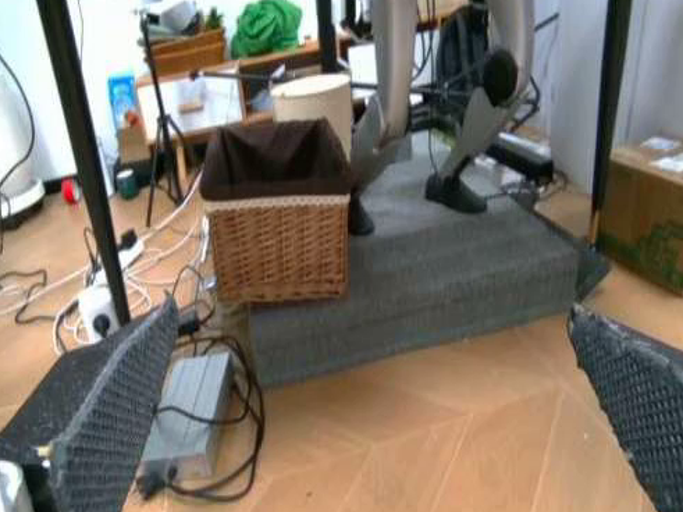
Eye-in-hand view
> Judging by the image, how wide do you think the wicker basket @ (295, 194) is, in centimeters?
The span of the wicker basket @ (295, 194) from edge to edge is 29.1 cm.
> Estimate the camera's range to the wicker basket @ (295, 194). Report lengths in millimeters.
The distance from the camera to the wicker basket @ (295, 194) is 930 mm.
